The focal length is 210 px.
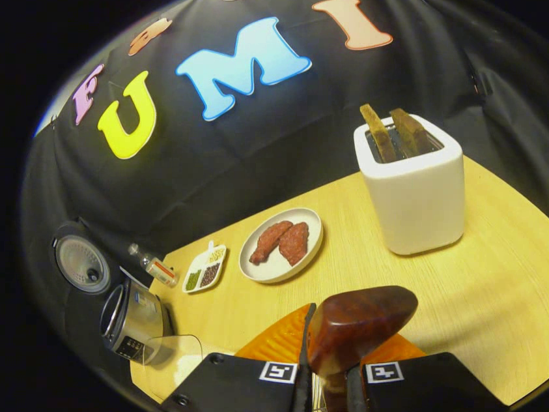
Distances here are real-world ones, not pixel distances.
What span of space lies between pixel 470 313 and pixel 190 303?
0.573m

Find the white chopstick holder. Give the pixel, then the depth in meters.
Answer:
(416, 188), 0.167 meters

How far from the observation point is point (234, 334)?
30.1cm

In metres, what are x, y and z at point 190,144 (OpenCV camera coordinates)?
(-0.277, -0.217, 0.596)

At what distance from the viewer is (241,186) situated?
0.655 meters

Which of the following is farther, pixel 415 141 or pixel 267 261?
pixel 267 261

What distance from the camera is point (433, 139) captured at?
171 mm

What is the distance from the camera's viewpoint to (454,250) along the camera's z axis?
18.9cm

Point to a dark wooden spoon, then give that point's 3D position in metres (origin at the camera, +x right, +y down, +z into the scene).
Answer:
(360, 320), at (0.024, 0.040, 0.051)

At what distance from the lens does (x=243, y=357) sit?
73 millimetres

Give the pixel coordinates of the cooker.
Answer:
(130, 317)

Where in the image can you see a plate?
(310, 244)

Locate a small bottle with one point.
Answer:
[156,267]

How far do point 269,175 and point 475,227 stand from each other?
54.5 centimetres

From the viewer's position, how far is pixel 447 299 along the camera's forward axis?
14.9cm

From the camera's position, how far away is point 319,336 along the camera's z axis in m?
0.057

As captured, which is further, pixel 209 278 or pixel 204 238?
pixel 204 238

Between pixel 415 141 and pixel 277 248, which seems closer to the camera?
pixel 415 141

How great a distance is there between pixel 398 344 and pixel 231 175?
633mm

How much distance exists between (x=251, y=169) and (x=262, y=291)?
40.5cm

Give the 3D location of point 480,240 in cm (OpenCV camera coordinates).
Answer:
(26.4, 4.8, 16.7)

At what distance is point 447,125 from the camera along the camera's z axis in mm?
439
